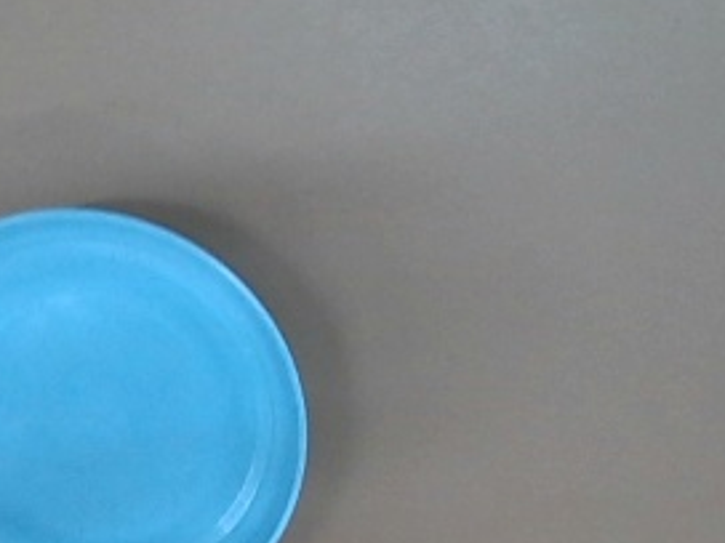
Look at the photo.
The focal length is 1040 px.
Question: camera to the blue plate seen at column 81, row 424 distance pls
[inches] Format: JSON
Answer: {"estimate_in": 18.1}

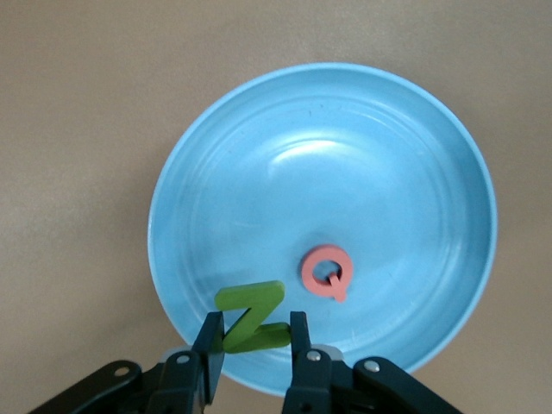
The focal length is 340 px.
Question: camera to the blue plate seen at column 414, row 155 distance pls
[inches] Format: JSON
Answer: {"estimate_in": 7.7}

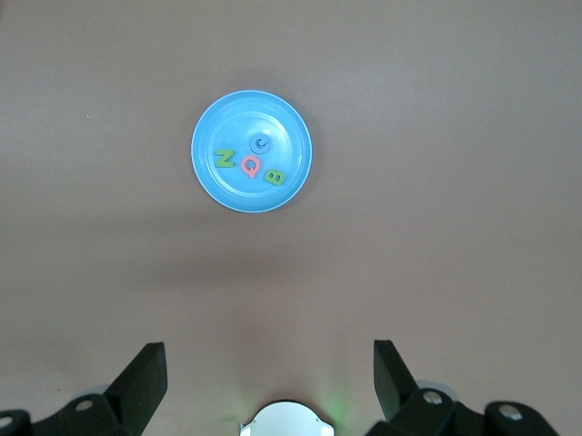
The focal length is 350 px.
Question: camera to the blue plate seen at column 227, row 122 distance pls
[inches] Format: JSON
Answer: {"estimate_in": 23.0}

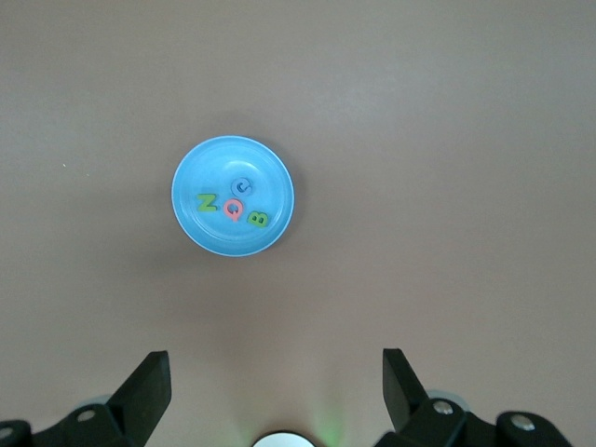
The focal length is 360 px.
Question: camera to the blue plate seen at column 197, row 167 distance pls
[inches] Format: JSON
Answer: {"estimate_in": 23.1}

